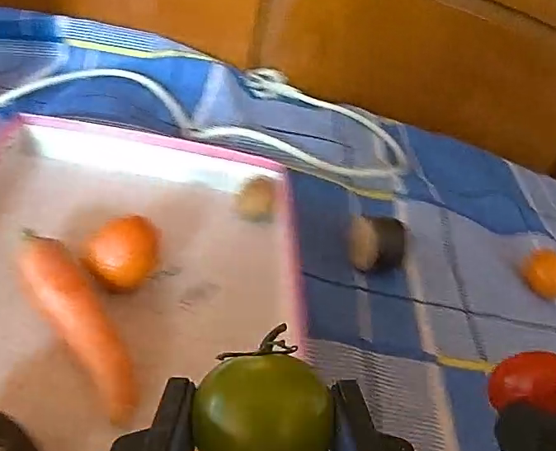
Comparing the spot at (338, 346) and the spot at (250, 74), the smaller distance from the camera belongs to the spot at (338, 346).
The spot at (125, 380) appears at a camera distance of 19.2 cm.
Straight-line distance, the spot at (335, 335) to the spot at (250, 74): 32.6 cm.
